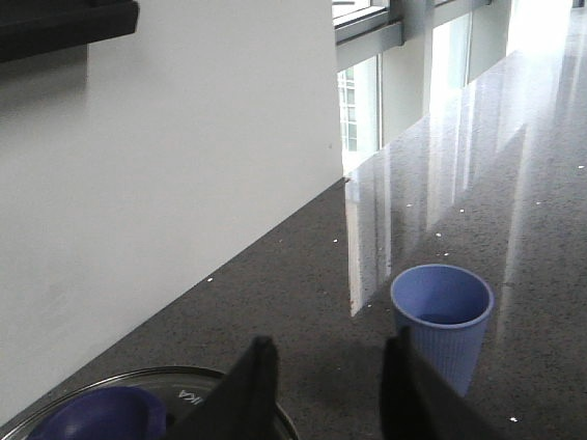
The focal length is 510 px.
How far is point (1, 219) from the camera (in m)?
0.411
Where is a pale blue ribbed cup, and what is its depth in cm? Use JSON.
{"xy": [441, 301], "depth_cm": 45.8}
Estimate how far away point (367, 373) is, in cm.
49.4
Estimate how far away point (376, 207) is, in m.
0.774
